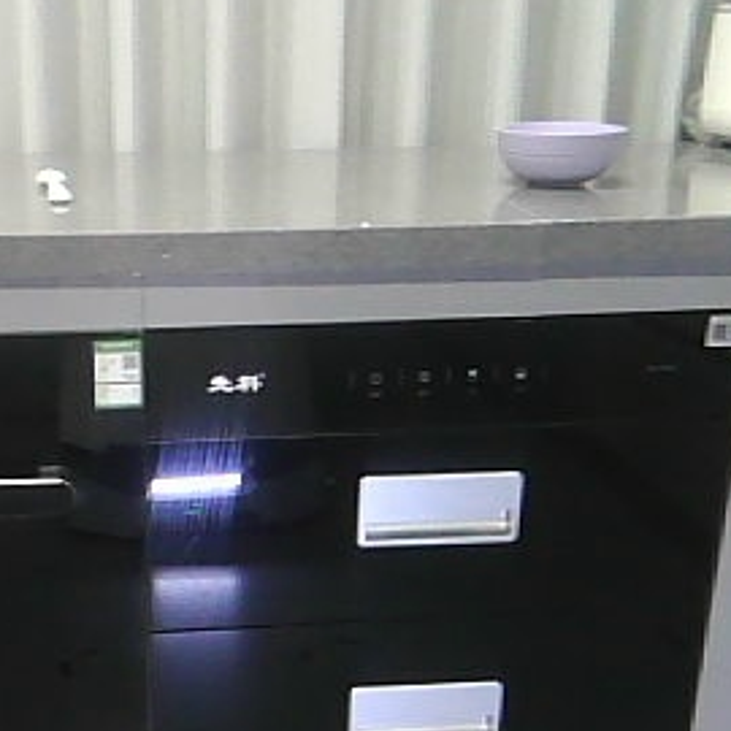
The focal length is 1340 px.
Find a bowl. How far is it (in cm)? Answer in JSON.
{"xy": [545, 150], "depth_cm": 137.3}
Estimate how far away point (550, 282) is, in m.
1.25
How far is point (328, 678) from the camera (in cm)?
140.3
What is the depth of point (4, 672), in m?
1.36
